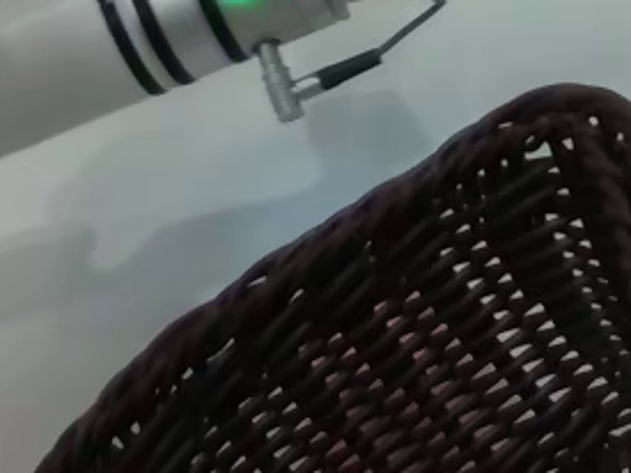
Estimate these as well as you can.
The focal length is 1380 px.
Q: Verify: pixel <24, 377> has smaller depth from the camera than pixel <425, 74>.
1. No 2. Yes
A: 2
Q: Verify: pixel <53, 389> has smaller depth from the camera than pixel <239, 143>.
1. Yes 2. No
A: 1
Q: Say whether pixel <196, 223> is located less than 1000 mm from the camera that shot this.
1. Yes 2. No
A: 1
